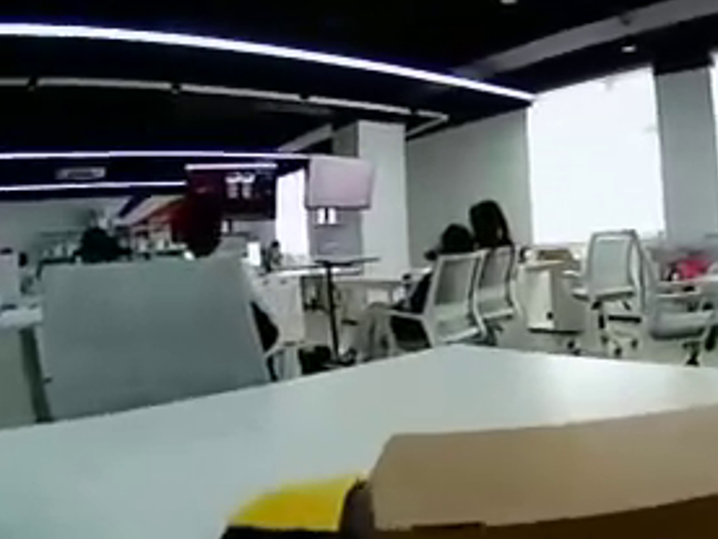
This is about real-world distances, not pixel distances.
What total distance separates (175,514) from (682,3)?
15.347 ft

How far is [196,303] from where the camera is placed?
3.497ft

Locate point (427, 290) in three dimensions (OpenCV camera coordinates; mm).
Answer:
(398, 119, 3153)

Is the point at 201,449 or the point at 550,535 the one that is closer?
the point at 550,535

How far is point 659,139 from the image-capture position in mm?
4526

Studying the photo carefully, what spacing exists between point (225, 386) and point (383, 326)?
2.463 m

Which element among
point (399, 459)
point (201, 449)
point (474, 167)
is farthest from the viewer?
point (474, 167)

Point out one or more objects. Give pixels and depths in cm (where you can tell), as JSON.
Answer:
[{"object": "closed brown cardboard shoe box", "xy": [578, 522], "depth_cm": 25.3}, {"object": "white table", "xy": [58, 514]}]

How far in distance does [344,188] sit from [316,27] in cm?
140.8

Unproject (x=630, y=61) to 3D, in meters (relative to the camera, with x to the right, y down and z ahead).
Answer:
(2.559, -2.089, 4.631)

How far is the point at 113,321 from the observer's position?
3.167 ft

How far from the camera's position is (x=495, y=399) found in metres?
0.782

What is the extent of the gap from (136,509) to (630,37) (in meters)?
4.955

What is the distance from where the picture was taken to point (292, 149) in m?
6.062

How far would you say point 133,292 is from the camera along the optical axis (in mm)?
1008

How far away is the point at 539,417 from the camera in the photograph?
2.196 feet

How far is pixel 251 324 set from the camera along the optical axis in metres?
1.109
